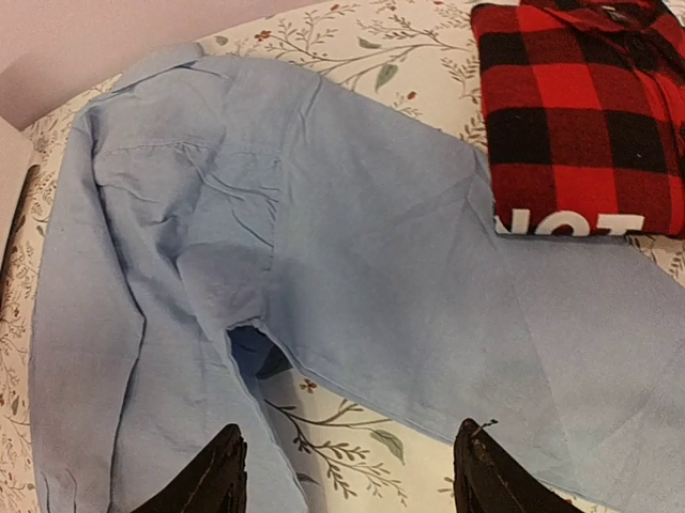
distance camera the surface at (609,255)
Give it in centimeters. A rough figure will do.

19cm

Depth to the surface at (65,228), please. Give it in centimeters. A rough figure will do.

32cm

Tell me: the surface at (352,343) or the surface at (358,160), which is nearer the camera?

the surface at (352,343)

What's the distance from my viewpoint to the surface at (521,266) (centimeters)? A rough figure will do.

20cm

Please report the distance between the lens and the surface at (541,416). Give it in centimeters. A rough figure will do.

18cm

